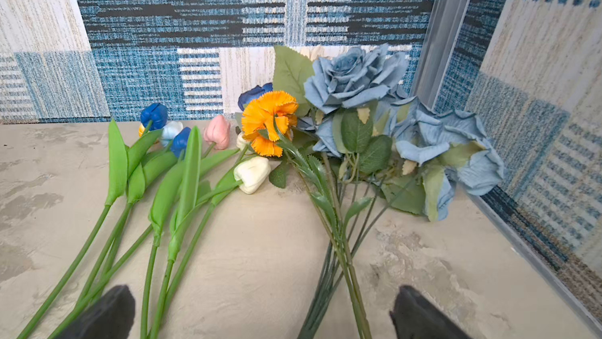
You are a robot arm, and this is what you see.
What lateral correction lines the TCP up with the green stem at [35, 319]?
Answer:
16.8 cm left
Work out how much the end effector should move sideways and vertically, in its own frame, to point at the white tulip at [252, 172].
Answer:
0.9 cm left and 6.8 cm down
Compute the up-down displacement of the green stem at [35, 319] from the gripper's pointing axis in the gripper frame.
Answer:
11.0 cm down
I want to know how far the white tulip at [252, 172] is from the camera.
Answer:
30.0 cm
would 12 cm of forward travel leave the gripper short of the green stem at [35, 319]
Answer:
No
